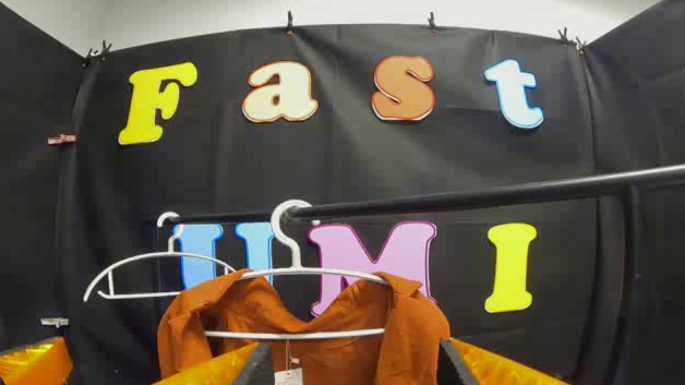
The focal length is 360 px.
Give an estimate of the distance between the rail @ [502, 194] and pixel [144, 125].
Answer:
1.061 m
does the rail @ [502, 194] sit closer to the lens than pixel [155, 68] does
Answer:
Yes
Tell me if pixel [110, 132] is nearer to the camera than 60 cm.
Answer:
No
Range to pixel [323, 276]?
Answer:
0.892 m
